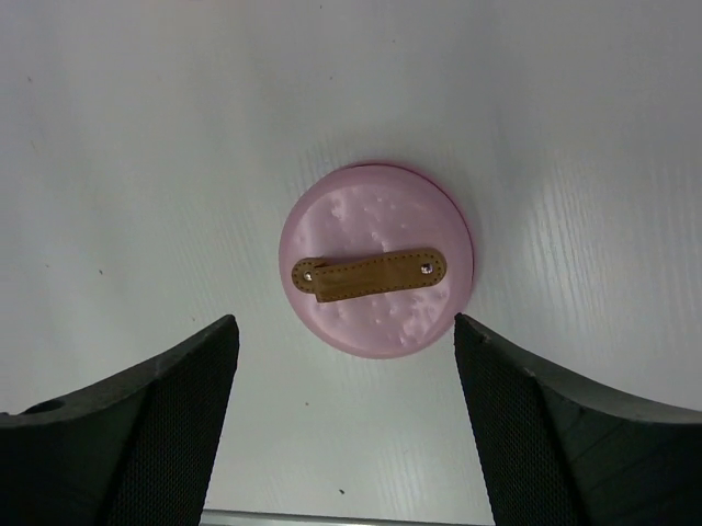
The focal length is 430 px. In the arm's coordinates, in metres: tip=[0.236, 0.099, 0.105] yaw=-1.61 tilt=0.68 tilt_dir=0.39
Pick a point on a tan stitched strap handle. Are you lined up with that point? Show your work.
Tan stitched strap handle: pixel (420, 267)
Going straight down, the gripper lands at: (390, 269)
Error right in the picture ≈ 0.015 m
Error up in the picture ≈ 0.002 m
Picture right, in the arm's axes = (cos(yaw), sin(yaw)) = (cos(-1.61), sin(-1.61)) = (-0.039, -0.999)
Picture up, in the arm's axes = (-sin(yaw), cos(yaw)) = (0.999, -0.039)
Move = error right × picture right + error up × picture up = 0.015 × (-0.039, -0.999) + 0.002 × (0.999, -0.039) = (0.001, -0.015) m
Target = tip + move = (0.236, 0.099) + (0.001, -0.015) = (0.237, 0.084) m
Distance to move = √(0.001² + (-0.015)²) = 0.015 m
Lined up (within 0.02 m)? 0.015 < 0.02, so yes
